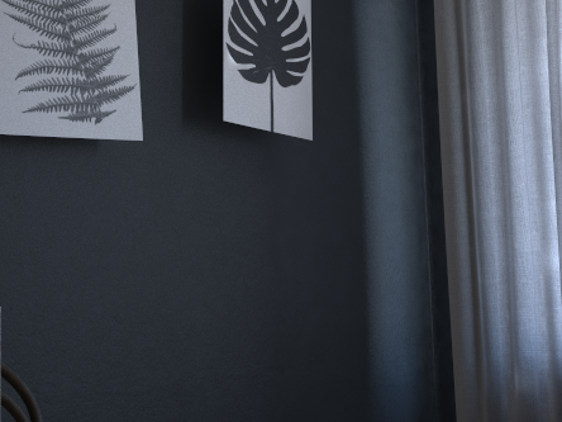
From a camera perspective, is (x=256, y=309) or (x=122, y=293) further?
(x=256, y=309)

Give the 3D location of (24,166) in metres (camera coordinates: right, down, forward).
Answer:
(-0.63, -0.11, 2.83)

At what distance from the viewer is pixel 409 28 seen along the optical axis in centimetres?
422

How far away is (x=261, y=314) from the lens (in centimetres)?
343

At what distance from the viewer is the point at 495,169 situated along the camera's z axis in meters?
3.79

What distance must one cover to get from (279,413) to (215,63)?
107cm

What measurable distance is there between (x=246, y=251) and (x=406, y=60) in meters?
1.19

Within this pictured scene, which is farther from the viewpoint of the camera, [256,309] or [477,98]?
[477,98]

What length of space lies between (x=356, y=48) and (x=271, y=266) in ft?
3.02

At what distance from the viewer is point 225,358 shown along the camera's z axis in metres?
3.29

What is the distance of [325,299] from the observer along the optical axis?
3.67 m

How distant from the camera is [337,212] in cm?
377

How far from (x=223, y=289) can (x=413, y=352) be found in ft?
3.27

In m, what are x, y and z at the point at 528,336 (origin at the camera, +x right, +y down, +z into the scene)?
(0.83, 0.42, 3.72)

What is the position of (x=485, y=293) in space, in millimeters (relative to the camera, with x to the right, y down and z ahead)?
(706, 285, 3839)

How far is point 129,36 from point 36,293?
2.35 ft

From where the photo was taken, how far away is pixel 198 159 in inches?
129

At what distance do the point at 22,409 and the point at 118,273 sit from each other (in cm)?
45

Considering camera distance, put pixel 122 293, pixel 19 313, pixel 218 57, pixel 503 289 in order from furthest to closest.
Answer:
pixel 503 289 > pixel 218 57 > pixel 122 293 > pixel 19 313

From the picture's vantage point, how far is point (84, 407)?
114 inches

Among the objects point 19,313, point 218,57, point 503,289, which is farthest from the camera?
point 503,289

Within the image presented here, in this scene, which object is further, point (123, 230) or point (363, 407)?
point (363, 407)

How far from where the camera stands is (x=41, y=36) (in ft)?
9.13
